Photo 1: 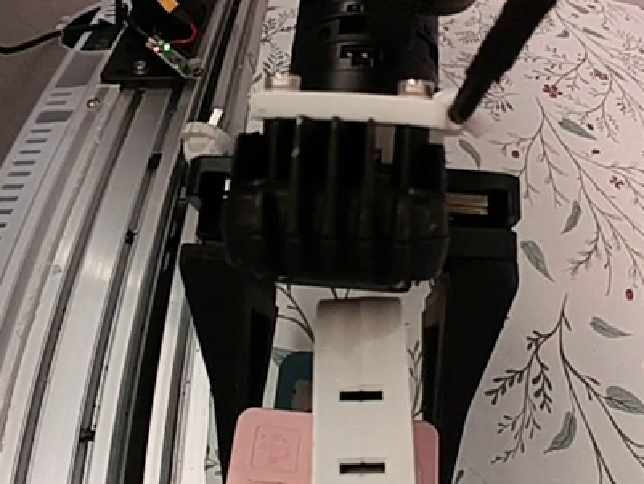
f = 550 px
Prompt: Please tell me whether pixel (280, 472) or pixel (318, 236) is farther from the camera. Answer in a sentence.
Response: Of pixel (280, 472) and pixel (318, 236), the more remote from the camera is pixel (280, 472).

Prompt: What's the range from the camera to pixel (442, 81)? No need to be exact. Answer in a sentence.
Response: Judging by eye, pixel (442, 81) is 42 centimeters from the camera.

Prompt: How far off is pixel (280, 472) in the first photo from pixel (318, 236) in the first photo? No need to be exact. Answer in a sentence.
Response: The distance of pixel (318, 236) in the first photo from pixel (280, 472) in the first photo is about 8 centimeters.

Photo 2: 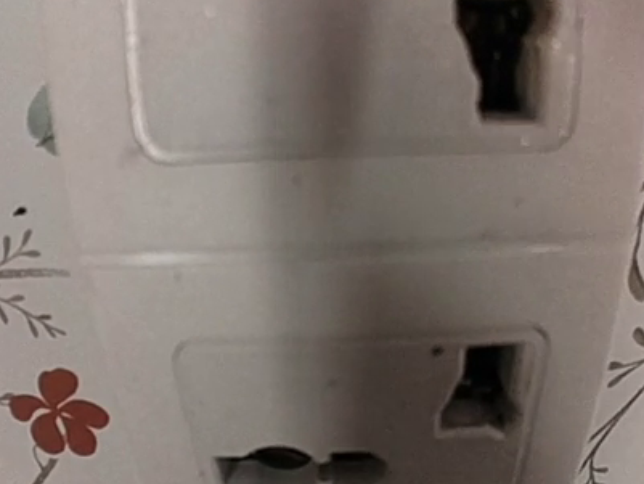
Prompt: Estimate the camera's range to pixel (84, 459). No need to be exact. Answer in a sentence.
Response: The range from the camera to pixel (84, 459) is 9 centimeters.

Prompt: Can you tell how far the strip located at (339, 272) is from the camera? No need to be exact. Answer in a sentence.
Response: The distance between the lens and the strip located at (339, 272) is 5 centimeters.

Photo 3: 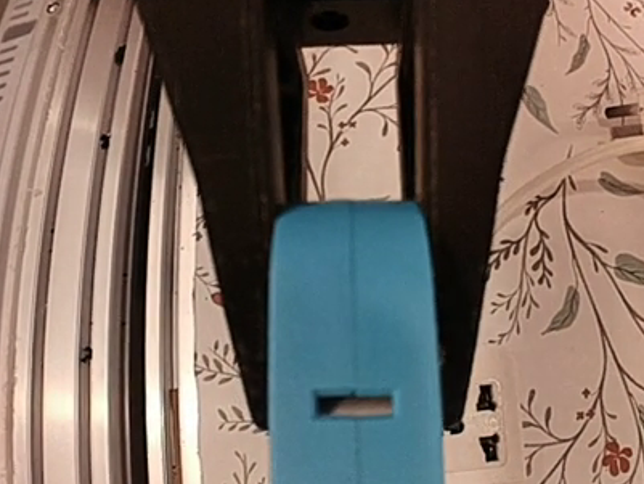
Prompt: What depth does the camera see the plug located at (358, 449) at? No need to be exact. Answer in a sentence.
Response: In this image, the depth of the plug located at (358, 449) is roughly 5 centimeters.

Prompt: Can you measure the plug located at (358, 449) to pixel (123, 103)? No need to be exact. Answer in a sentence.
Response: distance from the plug located at (358, 449) to pixel (123, 103) is roughly 30 centimeters

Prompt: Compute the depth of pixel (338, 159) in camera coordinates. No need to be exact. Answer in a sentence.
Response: Judging by eye, pixel (338, 159) is 27 centimeters from the camera.

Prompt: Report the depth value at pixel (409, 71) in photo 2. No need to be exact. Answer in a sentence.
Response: Pixel (409, 71) in photo 2 is at a depth of 4 centimeters.

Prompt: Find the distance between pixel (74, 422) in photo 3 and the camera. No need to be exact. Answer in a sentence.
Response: The camera is separated from pixel (74, 422) in photo 3 by 24 centimeters.

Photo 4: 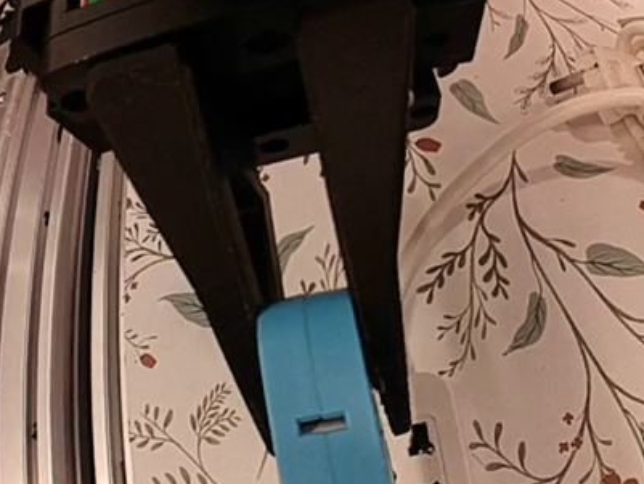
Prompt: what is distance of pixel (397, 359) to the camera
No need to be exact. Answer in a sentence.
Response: The camera depth at pixel (397, 359) is 9 centimeters.

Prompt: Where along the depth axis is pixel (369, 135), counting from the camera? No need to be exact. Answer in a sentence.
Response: The picture puts pixel (369, 135) at a depth of 9 centimeters.

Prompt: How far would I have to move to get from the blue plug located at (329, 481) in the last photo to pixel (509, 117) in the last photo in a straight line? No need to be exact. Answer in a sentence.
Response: The distance of the blue plug located at (329, 481) in the last photo from pixel (509, 117) in the last photo is about 20 centimeters.

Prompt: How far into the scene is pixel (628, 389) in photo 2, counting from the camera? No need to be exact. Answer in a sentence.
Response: The camera is separated from pixel (628, 389) in photo 2 by 10 centimeters.

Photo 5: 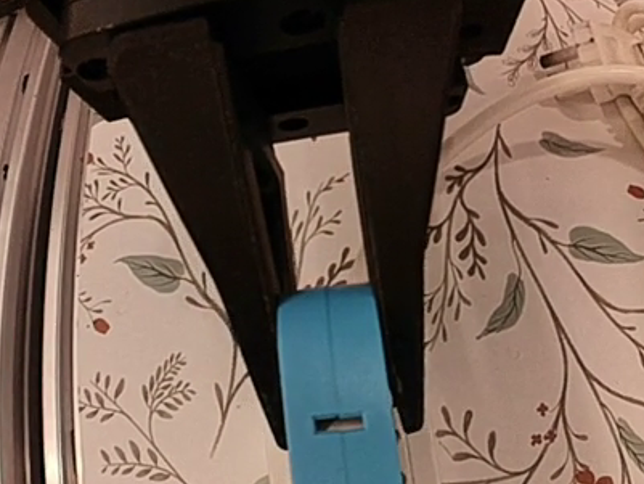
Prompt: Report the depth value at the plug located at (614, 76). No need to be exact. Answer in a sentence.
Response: The plug located at (614, 76) sits 16 centimeters from the camera.

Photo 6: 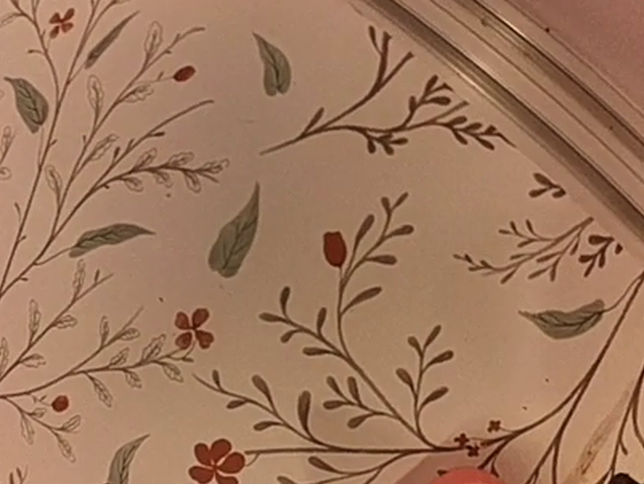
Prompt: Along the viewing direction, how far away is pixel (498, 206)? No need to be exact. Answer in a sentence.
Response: Measured from the camera, pixel (498, 206) is 17 centimeters away.

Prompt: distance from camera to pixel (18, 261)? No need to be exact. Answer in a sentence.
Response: The camera depth at pixel (18, 261) is 19 centimeters.

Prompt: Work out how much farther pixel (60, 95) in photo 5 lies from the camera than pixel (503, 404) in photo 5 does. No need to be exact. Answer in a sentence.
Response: With pixel (503, 404) in photo 5 set to zero depth, pixel (60, 95) in photo 5 sits at 11 centimeters.

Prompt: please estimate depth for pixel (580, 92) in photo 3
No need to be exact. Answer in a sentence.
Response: Judging by eye, pixel (580, 92) in photo 3 is 27 centimeters from the camera.

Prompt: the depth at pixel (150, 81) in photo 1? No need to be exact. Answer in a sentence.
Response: Along the camera's viewing axis, pixel (150, 81) in photo 1 is 39 centimeters out.

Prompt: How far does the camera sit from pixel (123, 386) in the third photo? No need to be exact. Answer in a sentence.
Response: The camera depth at pixel (123, 386) in the third photo is 25 centimeters.

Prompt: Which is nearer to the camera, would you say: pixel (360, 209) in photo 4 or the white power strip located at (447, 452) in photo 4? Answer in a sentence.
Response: From the camera's viewpoint, the closer of pixel (360, 209) in photo 4 and the white power strip located at (447, 452) in photo 4 is pixel (360, 209) in photo 4.

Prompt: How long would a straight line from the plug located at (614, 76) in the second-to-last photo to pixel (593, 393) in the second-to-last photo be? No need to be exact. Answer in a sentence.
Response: The 3D distance between the plug located at (614, 76) in the second-to-last photo and pixel (593, 393) in the second-to-last photo comes to 11 centimeters.

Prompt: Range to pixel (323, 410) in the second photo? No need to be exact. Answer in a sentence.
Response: From where the picture was taken, pixel (323, 410) in the second photo is about 6 centimeters away.

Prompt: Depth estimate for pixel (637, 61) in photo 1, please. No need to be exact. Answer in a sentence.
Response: The camera depth at pixel (637, 61) in photo 1 is 48 centimeters.

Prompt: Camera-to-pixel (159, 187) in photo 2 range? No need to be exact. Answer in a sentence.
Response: The distance from the camera to pixel (159, 187) in photo 2 is 5 centimeters.

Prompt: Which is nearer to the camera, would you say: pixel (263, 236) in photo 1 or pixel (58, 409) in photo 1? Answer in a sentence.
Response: Between pixel (263, 236) in photo 1 and pixel (58, 409) in photo 1, the one closer to the camera is pixel (263, 236) in photo 1.

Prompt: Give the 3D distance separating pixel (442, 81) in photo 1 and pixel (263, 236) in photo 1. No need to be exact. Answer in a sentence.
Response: The direct distance between pixel (442, 81) in photo 1 and pixel (263, 236) in photo 1 works out to 37 centimeters.

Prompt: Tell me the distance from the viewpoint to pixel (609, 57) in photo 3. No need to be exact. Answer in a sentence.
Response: The camera is separated from pixel (609, 57) in photo 3 by 27 centimeters.

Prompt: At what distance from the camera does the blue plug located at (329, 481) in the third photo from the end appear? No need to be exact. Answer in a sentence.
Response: Looking through the camera, the blue plug located at (329, 481) in the third photo from the end is about 8 centimeters away.

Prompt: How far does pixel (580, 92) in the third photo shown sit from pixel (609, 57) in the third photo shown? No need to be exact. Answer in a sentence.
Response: The actual distance between pixel (609, 57) in the third photo shown and pixel (580, 92) in the third photo shown is close to 4 centimeters.

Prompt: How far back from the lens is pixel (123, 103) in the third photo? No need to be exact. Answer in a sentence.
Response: From where the picture was taken, pixel (123, 103) in the third photo is about 30 centimeters away.

